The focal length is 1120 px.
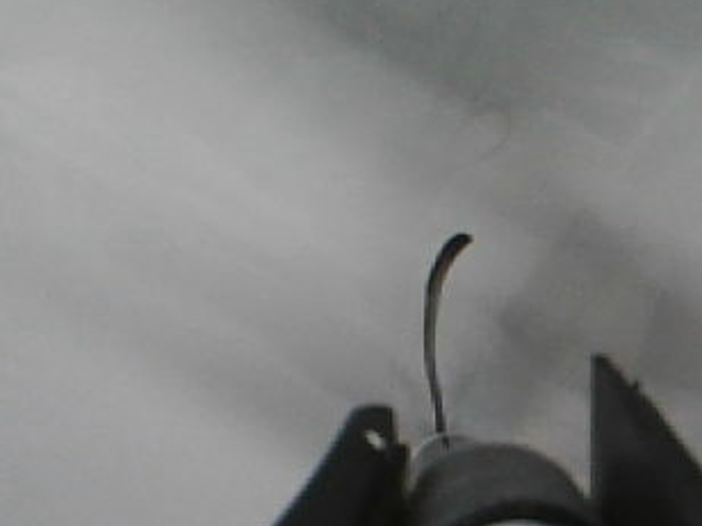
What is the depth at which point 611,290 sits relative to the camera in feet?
0.617

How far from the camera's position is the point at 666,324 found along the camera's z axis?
0.187 m

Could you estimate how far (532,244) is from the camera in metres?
0.190

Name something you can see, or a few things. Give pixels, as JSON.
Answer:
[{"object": "stroke", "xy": [441, 267]}]

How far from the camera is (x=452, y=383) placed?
0.210m

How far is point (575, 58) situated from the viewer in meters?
0.174

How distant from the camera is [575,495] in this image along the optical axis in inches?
3.62

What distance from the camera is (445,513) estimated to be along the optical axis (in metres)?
0.091

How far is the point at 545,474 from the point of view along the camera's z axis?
9.8 centimetres

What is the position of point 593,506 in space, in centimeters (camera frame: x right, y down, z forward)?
(1.9, 2.0, 9.0)

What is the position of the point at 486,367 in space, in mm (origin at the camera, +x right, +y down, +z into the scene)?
(25, 19, 205)
